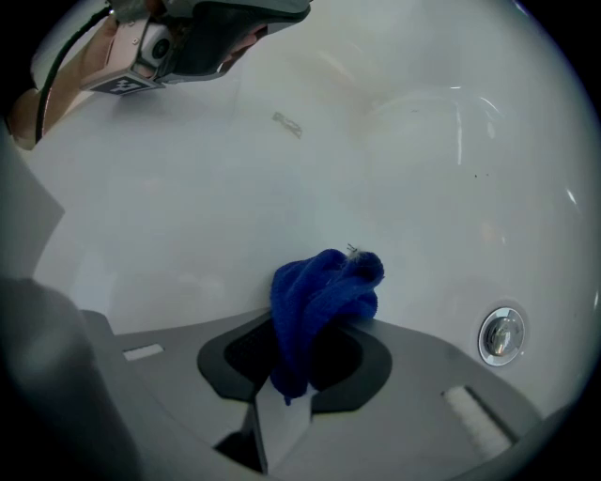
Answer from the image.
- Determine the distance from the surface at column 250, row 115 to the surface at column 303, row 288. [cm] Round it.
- 24 centimetres
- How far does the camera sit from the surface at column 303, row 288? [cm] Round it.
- 9 centimetres
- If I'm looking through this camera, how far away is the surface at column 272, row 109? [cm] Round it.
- 19 centimetres
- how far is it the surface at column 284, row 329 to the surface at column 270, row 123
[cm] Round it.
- 26 centimetres
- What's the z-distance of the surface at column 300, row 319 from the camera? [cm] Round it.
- 8 centimetres
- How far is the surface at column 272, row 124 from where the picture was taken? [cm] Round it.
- 18 centimetres
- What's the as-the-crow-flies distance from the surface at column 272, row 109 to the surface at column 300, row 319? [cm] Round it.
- 30 centimetres
